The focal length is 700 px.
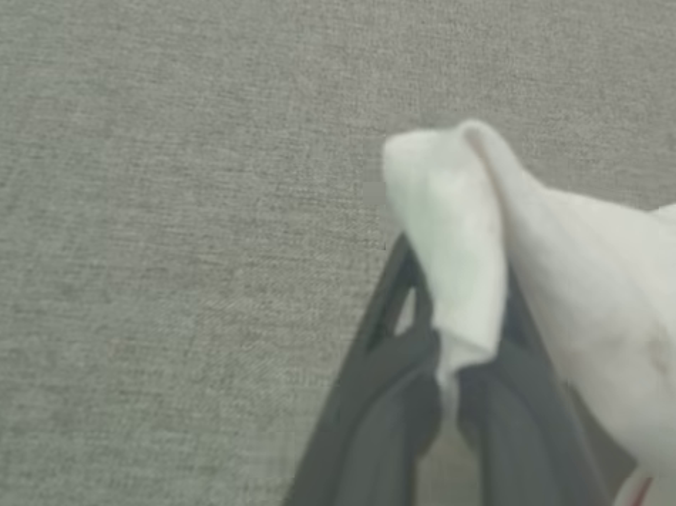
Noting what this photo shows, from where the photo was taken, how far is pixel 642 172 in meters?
0.199

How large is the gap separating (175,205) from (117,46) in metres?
0.069

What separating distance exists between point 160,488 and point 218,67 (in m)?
0.125

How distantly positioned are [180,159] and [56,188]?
3.0cm

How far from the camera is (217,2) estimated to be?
9.51 inches

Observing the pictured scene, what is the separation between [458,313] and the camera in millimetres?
76

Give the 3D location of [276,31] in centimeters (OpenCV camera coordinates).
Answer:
(-2.0, -7.3, 23.3)

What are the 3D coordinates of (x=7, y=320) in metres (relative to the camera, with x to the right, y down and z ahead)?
(-0.070, 0.014, 0.166)

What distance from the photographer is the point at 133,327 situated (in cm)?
16.5

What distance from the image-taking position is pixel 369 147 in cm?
20.1

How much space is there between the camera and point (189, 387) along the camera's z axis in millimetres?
158

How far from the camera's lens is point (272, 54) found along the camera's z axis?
0.225 m

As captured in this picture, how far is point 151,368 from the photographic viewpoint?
0.160m

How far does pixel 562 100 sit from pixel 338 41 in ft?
0.252

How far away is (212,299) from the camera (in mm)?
170

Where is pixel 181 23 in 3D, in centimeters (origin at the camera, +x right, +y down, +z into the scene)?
(-5.0, -7.4, 23.3)
